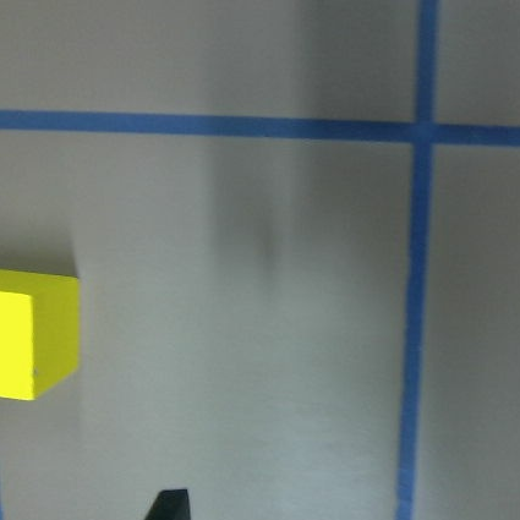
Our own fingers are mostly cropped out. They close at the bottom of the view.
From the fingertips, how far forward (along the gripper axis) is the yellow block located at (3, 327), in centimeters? Looks like 11.7 cm.
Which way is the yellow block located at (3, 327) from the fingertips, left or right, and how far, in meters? For the yellow block located at (3, 327): 0.165 m left.
